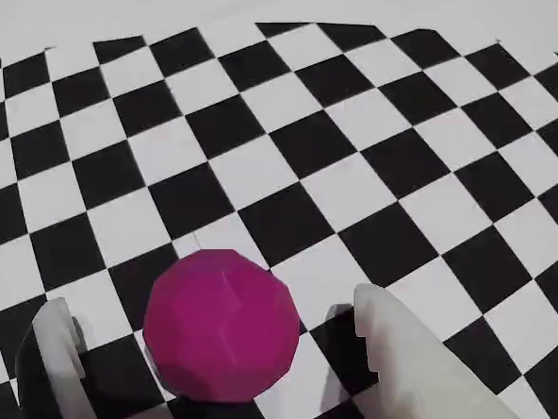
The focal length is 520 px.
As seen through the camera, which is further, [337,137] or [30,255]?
[337,137]

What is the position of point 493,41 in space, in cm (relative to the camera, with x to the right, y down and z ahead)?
(8.3, -6.6, 17.7)

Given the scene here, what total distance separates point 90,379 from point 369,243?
0.082 m

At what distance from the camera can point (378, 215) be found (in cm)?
13.9

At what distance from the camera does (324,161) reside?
15.0 cm

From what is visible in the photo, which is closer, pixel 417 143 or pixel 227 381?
pixel 227 381

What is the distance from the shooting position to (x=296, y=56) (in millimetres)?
174

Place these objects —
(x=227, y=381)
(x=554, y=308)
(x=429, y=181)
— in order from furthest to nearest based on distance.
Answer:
(x=429, y=181)
(x=554, y=308)
(x=227, y=381)

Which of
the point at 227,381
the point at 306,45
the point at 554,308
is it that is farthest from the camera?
the point at 306,45

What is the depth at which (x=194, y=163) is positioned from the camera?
152mm

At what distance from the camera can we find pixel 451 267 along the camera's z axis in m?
0.130

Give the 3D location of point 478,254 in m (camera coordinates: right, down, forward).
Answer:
(0.054, 0.012, 0.131)

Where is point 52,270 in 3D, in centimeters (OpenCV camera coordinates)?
(-6.4, 1.7, 13.1)

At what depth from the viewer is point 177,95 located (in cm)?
16.6

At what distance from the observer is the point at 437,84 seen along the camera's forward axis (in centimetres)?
16.5

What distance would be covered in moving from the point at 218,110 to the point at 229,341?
3.51 inches

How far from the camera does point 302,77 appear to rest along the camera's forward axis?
0.553ft

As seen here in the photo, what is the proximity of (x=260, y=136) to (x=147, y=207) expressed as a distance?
1.59 inches

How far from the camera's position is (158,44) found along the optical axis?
179mm

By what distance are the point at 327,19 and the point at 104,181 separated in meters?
0.102

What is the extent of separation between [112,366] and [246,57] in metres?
0.112

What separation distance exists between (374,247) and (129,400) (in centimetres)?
7.5

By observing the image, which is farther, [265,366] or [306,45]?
[306,45]
